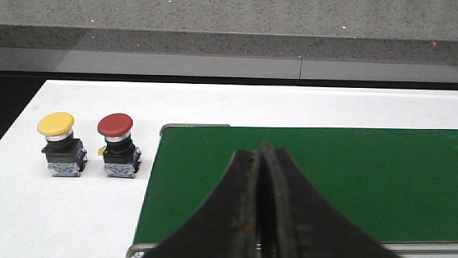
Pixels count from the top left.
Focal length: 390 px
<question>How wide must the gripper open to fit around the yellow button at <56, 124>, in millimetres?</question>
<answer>Roughly 36 millimetres</answer>
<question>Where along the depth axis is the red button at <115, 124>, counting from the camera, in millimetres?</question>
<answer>Roughly 452 millimetres</answer>
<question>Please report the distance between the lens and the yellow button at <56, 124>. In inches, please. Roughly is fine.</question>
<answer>Roughly 18 inches</answer>
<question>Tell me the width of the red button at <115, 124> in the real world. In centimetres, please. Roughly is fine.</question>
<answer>Roughly 4 centimetres</answer>
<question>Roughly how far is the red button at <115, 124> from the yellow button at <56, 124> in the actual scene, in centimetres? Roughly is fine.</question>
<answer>Roughly 6 centimetres</answer>
